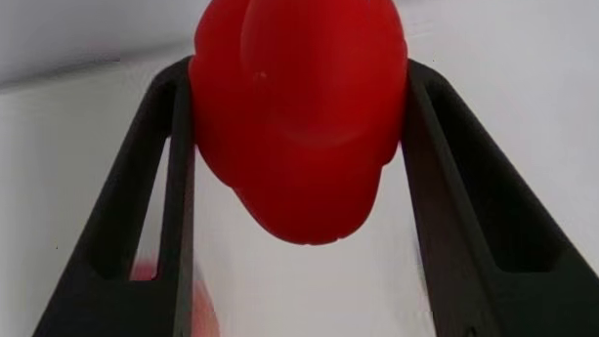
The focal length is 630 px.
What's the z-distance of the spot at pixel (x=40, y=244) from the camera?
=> I'd say 14.7 inches.
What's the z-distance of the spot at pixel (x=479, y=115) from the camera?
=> I'd say 16.1 inches.
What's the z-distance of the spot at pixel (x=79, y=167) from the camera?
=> I'd say 15.4 inches.
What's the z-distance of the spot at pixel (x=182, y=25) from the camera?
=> I'd say 16.0 inches.
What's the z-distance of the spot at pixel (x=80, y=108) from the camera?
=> I'd say 16.0 inches.
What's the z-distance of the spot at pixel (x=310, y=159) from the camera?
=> I'd say 4.2 inches.
